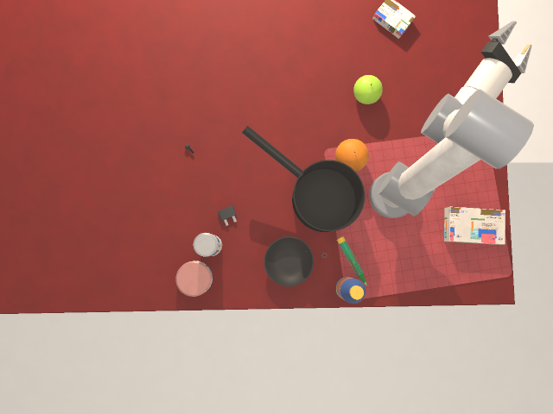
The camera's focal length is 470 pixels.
How far off is the bowl at 289,261 from whoever took this picture? Measure in inches.
Answer: 46.3 inches
How far off is the box at 394,17 from whoever took this picture? Measure in inches.
Answer: 48.0 inches
How far off is the surface at 441,173 from whoever took this picture? Measure in inches.
Answer: 34.1 inches
How far off is the surface at 485,227 from whoever took this picture? Measure in inches.
Answer: 45.7 inches
